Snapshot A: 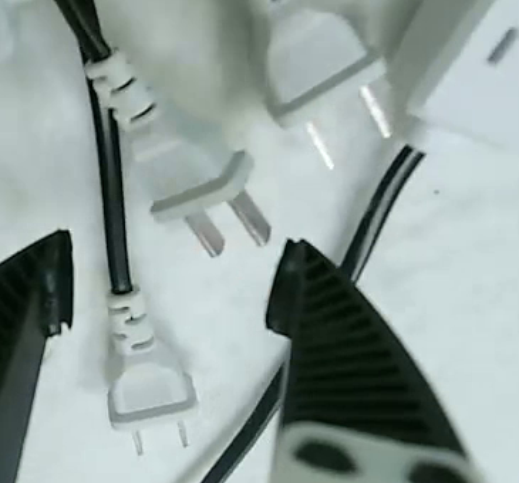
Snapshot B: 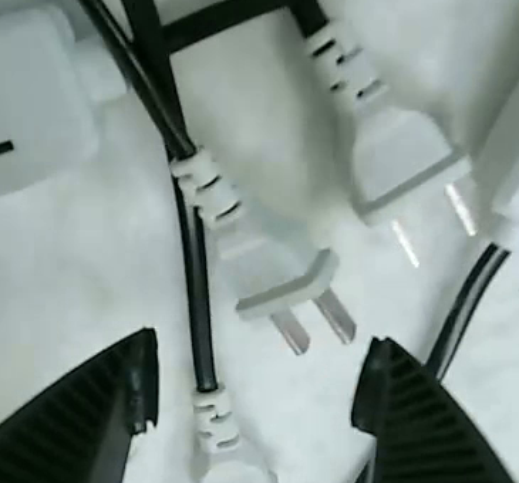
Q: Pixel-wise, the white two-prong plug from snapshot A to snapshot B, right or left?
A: right
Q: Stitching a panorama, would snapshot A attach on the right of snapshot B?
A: yes
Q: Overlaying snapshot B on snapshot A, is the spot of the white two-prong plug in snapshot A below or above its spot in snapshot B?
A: above
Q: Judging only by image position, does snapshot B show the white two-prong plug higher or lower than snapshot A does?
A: lower
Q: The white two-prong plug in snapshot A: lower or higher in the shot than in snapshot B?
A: higher
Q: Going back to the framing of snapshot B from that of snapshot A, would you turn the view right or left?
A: left
